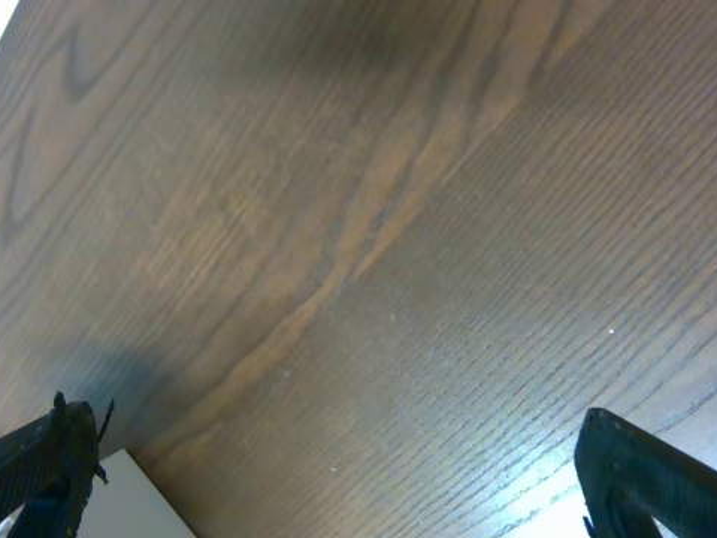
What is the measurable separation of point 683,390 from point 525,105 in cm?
16.1

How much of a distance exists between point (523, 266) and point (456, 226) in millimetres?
41

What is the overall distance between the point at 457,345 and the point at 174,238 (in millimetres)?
205

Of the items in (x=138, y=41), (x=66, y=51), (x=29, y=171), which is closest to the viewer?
(x=138, y=41)

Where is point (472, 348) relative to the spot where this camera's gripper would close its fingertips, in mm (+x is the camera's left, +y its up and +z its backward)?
(-68, -10, -178)

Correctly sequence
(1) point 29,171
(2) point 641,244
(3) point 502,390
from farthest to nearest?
(1) point 29,171
(3) point 502,390
(2) point 641,244

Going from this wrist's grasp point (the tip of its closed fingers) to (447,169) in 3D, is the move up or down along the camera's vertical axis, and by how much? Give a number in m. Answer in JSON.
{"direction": "up", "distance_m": 0.089}

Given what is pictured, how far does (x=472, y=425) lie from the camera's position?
0.276 metres

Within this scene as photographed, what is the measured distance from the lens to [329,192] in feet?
0.962

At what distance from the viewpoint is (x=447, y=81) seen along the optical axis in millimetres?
266

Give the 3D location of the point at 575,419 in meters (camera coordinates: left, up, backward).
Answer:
(-0.114, -0.079, -0.258)

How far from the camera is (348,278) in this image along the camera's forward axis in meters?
0.294

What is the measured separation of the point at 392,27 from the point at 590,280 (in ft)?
0.572

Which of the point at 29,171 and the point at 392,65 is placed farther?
the point at 29,171

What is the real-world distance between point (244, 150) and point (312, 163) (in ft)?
0.165

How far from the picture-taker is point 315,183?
0.296 meters

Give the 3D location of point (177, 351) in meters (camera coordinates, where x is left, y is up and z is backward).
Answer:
(0.130, -0.059, -0.341)

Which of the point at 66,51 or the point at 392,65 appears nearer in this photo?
the point at 392,65

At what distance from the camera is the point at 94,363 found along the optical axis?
1.210ft

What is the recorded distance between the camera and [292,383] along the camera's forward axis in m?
0.313

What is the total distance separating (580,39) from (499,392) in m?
0.186

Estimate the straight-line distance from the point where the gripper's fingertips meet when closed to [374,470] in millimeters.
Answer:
223

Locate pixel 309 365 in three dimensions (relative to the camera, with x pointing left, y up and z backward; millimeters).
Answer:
(31, -61, -307)

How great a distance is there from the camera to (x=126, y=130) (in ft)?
1.118

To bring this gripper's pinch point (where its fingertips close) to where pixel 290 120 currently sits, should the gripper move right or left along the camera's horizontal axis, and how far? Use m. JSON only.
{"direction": "left", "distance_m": 0.038}

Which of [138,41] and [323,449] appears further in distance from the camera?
[138,41]

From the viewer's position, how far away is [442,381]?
28.0cm
